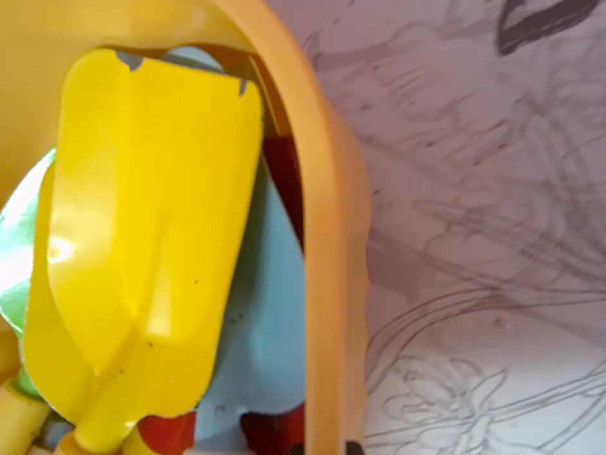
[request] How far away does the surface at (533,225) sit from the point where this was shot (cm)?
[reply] 12.9 centimeters
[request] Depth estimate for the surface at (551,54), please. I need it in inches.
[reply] 4.9 inches
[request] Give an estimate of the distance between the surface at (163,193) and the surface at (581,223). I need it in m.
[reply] 0.119 meters
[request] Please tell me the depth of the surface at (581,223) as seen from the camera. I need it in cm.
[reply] 12.5 centimeters
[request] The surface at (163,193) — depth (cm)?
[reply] 10.8 centimeters
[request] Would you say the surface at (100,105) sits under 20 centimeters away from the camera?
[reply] Yes
